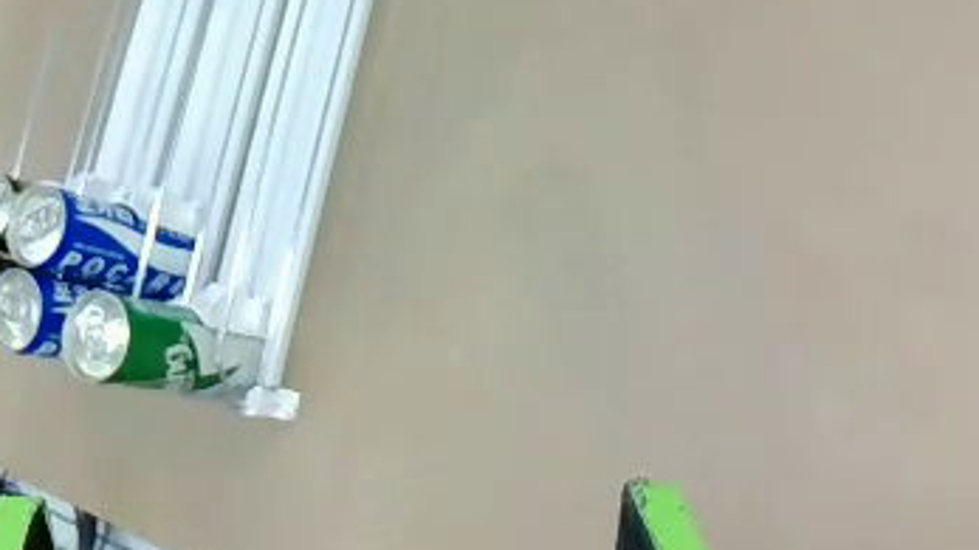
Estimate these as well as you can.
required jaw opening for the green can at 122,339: 4.5 centimetres.
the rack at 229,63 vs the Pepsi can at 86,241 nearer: The Pepsi can.
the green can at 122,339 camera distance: 54.8 centimetres.
